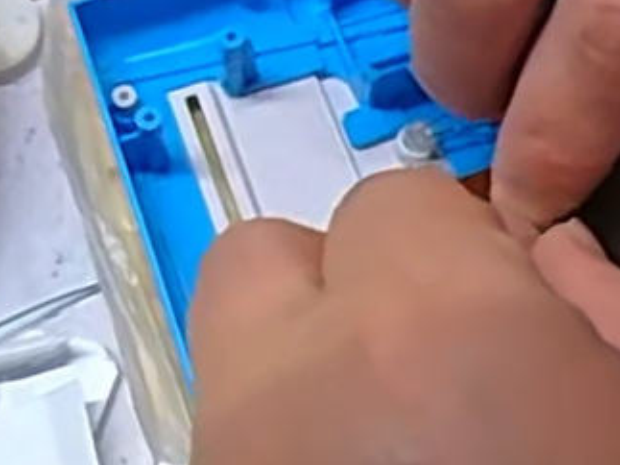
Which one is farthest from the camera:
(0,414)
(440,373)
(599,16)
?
(0,414)

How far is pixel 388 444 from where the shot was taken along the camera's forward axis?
0.13 meters

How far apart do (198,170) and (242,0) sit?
3.8 centimetres

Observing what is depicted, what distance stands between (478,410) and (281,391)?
0.075 ft

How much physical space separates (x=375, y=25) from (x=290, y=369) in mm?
127

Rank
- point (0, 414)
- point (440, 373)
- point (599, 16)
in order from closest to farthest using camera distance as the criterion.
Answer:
1. point (440, 373)
2. point (599, 16)
3. point (0, 414)

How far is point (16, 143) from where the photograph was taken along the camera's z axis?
0.27 m

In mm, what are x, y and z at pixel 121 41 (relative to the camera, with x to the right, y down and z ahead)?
(-38, -38, 243)

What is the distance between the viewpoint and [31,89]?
27.8 centimetres

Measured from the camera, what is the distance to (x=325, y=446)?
0.13m

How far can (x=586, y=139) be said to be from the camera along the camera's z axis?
0.589 ft

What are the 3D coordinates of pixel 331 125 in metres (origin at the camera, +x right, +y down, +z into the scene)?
(0.004, -0.021, 0.243)

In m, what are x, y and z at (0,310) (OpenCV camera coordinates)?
(-0.066, 0.017, 0.255)

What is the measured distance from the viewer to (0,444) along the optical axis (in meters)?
0.24

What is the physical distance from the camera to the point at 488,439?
12.4 cm

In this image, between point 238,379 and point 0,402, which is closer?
point 238,379

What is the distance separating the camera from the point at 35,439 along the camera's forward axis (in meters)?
0.24

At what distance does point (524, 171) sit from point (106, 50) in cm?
9.3

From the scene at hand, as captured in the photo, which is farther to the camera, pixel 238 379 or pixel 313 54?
pixel 313 54

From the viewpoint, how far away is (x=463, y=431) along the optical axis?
0.12m

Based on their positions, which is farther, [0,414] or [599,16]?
[0,414]

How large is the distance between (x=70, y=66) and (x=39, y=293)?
0.160ft

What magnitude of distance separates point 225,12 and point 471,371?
0.448 ft
